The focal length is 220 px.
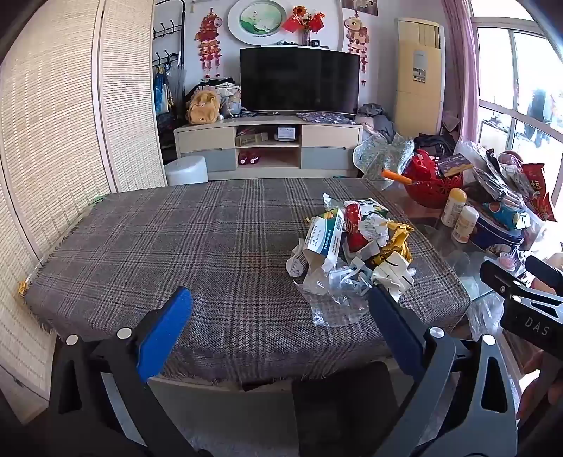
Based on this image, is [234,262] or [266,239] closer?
[234,262]

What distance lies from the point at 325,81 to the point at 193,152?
4.260 ft

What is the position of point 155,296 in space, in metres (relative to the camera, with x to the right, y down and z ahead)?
(-0.203, 0.111, 0.292)

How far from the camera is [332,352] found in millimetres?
253

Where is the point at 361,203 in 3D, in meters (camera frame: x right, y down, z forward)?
(0.187, -0.056, 0.486)

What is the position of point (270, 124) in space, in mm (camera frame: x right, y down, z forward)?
(-91, -761, 1487)

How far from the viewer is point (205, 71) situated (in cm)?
158.9

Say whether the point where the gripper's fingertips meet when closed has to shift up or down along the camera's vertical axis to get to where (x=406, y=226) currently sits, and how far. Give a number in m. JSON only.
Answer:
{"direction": "up", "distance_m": 0.035}

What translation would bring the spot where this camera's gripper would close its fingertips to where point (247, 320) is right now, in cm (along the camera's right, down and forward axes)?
(-4.6, 9.2, 14.0)

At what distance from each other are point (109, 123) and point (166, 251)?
750mm

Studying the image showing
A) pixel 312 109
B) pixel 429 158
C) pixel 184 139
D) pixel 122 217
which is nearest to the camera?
pixel 122 217

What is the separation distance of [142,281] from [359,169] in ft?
5.586

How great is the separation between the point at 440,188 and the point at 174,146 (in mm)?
1985

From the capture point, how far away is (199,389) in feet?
1.462

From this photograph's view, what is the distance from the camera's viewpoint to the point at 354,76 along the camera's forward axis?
1.562 meters

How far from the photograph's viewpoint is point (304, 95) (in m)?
1.675

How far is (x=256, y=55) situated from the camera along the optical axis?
1439 mm

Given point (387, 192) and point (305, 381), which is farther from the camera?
point (387, 192)

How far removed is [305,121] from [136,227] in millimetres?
1384

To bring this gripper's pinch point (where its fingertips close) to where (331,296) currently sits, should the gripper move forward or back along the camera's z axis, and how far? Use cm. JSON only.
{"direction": "forward", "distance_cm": 15.1}

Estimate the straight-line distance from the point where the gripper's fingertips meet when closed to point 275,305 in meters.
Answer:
0.182

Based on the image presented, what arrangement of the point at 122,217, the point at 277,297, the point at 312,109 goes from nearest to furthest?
1. the point at 277,297
2. the point at 122,217
3. the point at 312,109

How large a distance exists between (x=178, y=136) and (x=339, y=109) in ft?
4.678

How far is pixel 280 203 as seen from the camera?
0.542 meters

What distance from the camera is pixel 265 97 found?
5.501 feet

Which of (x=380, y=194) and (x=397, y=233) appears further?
(x=380, y=194)

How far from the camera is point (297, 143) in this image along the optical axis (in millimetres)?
1602
